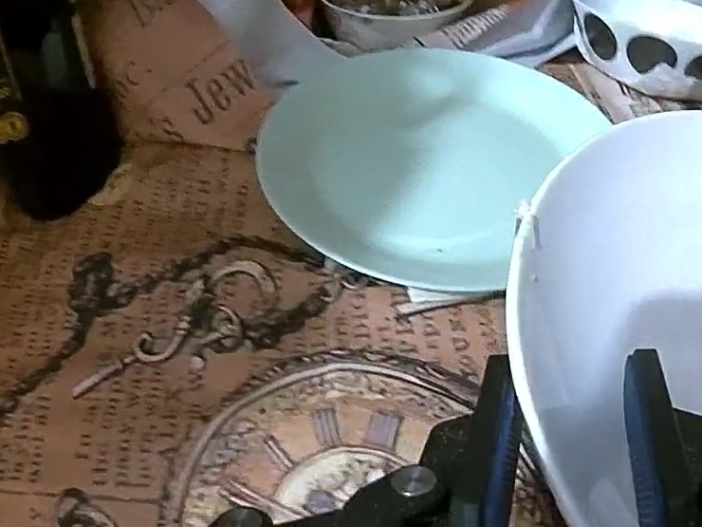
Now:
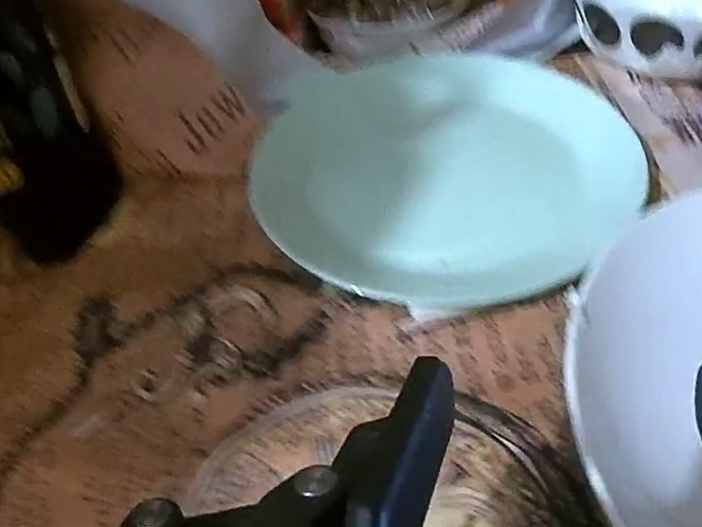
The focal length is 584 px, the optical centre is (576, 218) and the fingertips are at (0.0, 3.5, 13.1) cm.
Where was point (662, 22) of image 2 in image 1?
[658, 40]
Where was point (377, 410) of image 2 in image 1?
[378, 387]
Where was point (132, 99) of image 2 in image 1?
[142, 62]
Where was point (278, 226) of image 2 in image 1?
[282, 201]
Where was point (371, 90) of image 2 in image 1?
[375, 77]
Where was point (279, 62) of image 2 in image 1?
[289, 40]
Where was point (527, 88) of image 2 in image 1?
[521, 90]
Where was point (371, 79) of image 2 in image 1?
[375, 66]
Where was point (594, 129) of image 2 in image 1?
[582, 136]
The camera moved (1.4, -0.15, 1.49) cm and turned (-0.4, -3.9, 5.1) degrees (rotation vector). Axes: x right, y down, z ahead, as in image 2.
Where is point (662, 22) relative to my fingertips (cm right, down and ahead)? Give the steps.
Same point in image 1: (658, 40)
Lens distortion: too large to triangulate
Depth by eye ≈ 32.8 cm
Right of the camera ≈ 5.1 cm
Down from the camera ≈ -11.6 cm
From the fingertips = (right, down, depth) - fingertips = (5.1, -11.6, 32.8) - (0.0, 3.5, 13.1) = (5.1, -15.1, 19.7) cm
Would closing now pinch that exact spot? no
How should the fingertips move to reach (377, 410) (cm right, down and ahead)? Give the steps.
Same point in image 1: (378, 387)
Lens distortion: noticeable, but triangulation still works here
Corrected for the turn = (378, 387) rotated by (0.4, 3.9, -5.1) degrees = (437, 394)
Shift in x = 437 - 377 = 60 px
Pixels from centre = 437 - 576 = -139 px
Depth = (focal length × move right - pixels from centre × move ahead) / shift = (584 × 1.4 - (-139) × 1.49) / 60 = (817.6 - (-207.11)) / 60 = 1024.71 / 60 = 17.1 cm
Right of the camera ≈ -6.3 cm
Down from the camera ≈ 6.1 cm
From the fingertips = (right, down, depth) - fingertips = (-6.3, 6.1, 17.1) - (0.0, 3.5, 13.1) = (-6.3, 2.6, 4.0) cm
Would closing now pinch that exact spot? no
